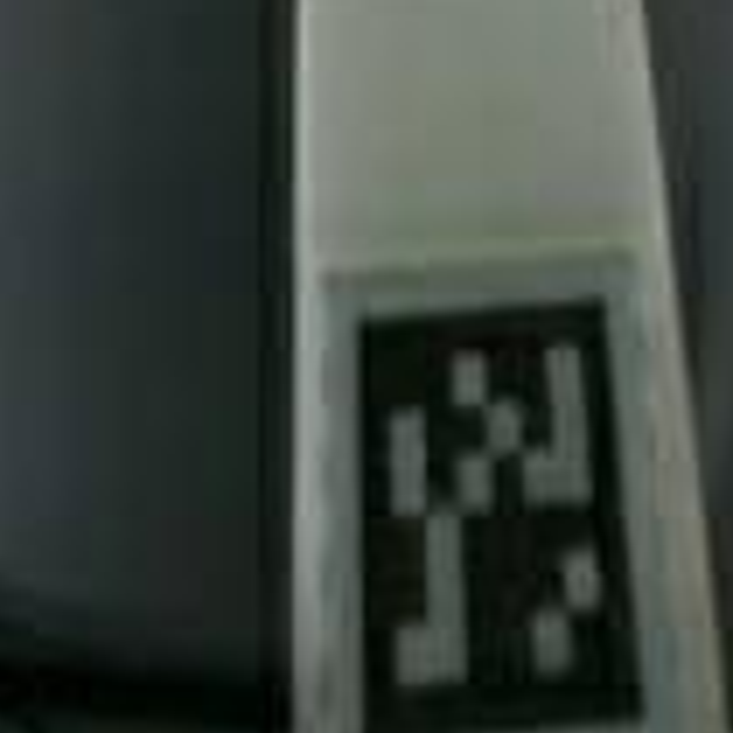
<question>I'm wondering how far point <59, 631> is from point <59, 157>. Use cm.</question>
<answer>19.0 centimeters</answer>
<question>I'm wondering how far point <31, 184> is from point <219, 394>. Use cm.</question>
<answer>7.9 centimeters</answer>
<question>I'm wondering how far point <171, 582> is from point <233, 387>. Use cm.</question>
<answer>9.4 centimeters</answer>
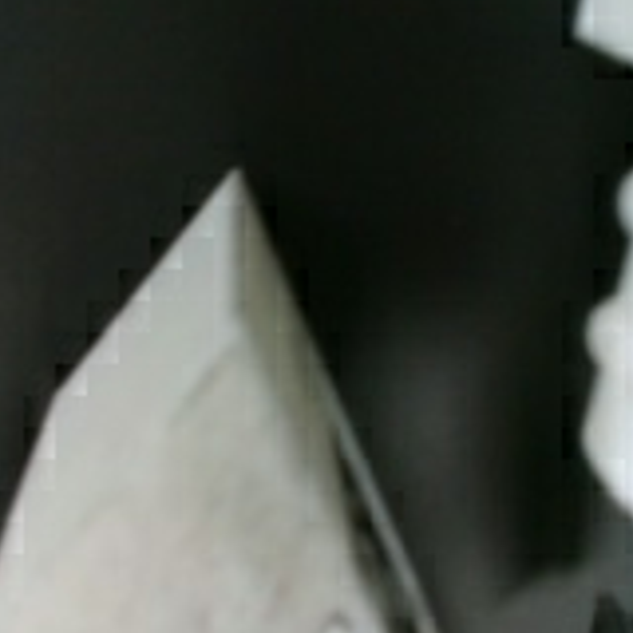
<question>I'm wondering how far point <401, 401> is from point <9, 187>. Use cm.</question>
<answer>5.5 centimeters</answer>
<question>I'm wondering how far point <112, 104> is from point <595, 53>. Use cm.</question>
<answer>6.3 centimeters</answer>
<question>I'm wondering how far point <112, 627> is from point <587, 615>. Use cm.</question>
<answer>7.4 centimeters</answer>
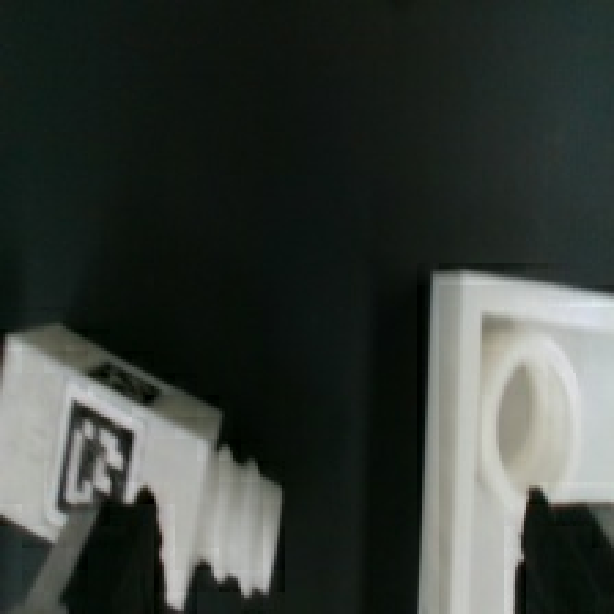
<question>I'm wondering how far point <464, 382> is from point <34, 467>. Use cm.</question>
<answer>14.1 centimeters</answer>
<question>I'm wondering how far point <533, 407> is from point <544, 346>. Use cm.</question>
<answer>2.1 centimeters</answer>
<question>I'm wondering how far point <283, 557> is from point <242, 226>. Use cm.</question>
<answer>7.4 centimeters</answer>
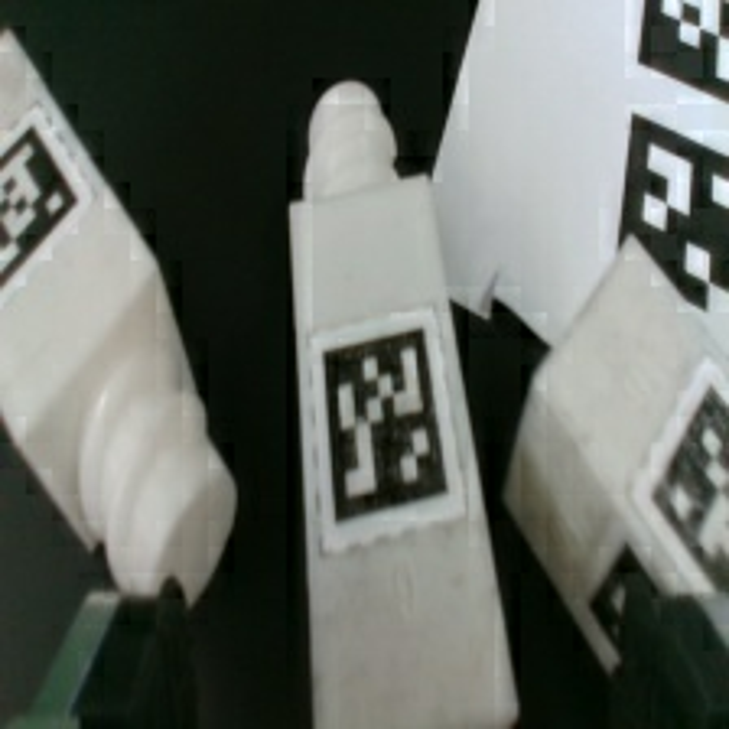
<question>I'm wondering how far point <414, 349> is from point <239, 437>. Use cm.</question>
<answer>5.0 centimeters</answer>
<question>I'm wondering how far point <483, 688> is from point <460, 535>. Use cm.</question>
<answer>1.4 centimeters</answer>
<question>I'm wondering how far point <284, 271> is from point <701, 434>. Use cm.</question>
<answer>9.8 centimeters</answer>
